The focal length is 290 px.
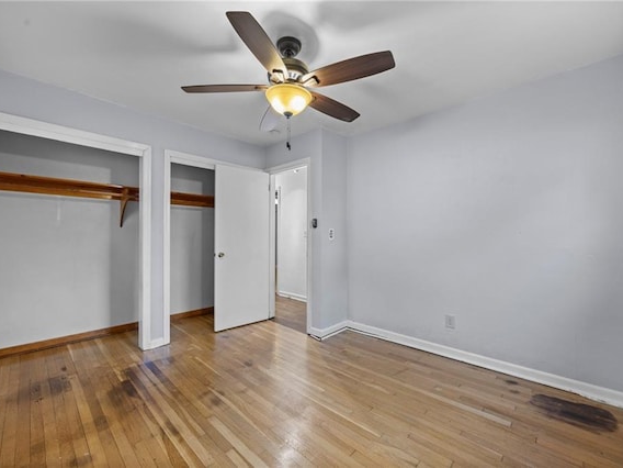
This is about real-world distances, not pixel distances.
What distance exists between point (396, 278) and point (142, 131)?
3.19 meters

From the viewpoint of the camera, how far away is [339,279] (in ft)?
12.1

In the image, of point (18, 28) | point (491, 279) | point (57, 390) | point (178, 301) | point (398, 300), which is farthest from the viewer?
point (178, 301)

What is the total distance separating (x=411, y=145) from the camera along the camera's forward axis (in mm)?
3216

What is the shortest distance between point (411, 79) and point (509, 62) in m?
0.68

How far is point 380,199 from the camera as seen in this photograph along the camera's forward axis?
11.4ft

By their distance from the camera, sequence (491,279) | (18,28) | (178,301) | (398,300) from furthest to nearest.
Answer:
1. (178,301)
2. (398,300)
3. (491,279)
4. (18,28)

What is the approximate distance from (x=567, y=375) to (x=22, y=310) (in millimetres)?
4989

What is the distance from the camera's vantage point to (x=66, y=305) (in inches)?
121

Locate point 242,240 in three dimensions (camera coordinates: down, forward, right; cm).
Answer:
(8, 377, -91)

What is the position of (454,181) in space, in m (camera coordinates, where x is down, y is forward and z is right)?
(-0.52, 2.91, 1.42)

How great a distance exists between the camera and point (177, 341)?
3192mm

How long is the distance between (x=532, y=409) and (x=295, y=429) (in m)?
1.67

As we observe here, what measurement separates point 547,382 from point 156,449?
9.50 feet

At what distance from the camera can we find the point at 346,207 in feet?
12.5

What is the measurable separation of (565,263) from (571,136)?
3.26 feet

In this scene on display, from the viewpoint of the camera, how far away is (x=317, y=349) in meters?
3.05

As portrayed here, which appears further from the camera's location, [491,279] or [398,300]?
[398,300]

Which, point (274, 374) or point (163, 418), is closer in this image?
point (163, 418)

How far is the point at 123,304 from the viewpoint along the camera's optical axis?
348cm

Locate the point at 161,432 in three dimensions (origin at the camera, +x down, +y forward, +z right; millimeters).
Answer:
(1223, 1738, -927)

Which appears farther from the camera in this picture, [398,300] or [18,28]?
[398,300]

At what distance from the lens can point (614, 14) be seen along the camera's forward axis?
174 cm
